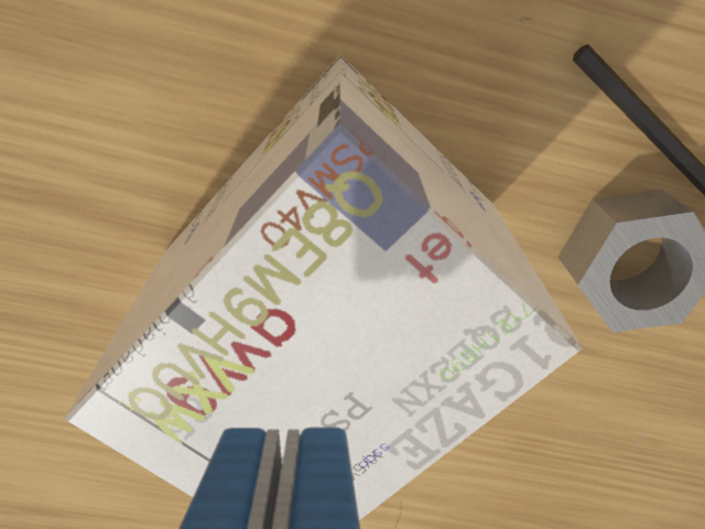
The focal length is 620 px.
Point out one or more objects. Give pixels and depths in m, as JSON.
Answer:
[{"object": "hex key", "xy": [640, 115], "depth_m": 0.154}, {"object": "box", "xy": [329, 305], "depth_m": 0.100}, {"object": "nut", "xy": [657, 283], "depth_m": 0.171}]

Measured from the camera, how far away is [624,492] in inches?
8.51

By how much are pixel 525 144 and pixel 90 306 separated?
12.9cm

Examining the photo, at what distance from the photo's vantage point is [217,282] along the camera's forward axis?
98mm

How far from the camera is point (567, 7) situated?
0.147 meters

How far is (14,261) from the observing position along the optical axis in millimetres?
173

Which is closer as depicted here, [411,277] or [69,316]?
[411,277]

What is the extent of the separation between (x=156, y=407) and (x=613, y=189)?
12.7cm

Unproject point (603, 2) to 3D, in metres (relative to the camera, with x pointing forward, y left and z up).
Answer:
(0.146, -0.059, 0.061)

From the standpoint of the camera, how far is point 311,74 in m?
0.152

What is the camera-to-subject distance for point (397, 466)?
11.6cm

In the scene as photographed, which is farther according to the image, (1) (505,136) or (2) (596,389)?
(2) (596,389)

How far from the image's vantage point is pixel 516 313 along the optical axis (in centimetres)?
10.2

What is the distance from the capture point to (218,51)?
150 millimetres

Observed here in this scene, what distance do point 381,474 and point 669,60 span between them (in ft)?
0.394

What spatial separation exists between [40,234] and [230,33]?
7.6 cm

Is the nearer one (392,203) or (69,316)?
(392,203)

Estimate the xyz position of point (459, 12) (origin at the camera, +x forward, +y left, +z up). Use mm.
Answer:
(147, -25, 59)
